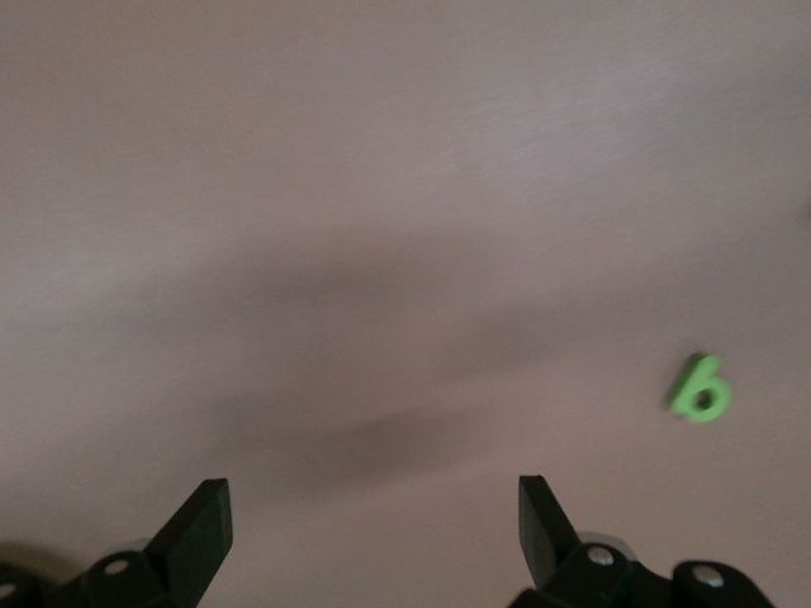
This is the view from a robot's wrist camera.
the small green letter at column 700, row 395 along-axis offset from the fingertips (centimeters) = 9
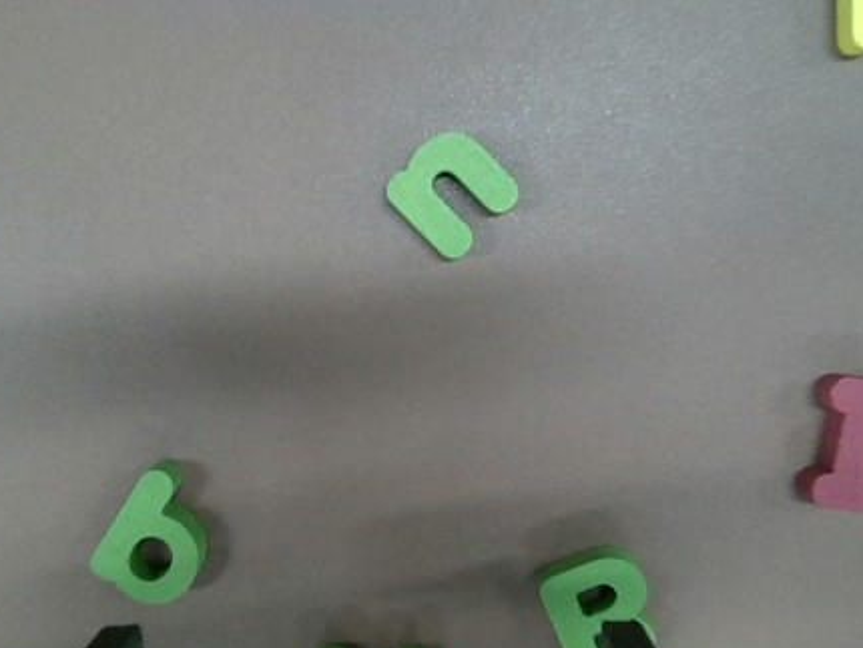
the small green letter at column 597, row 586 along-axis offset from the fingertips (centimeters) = 3
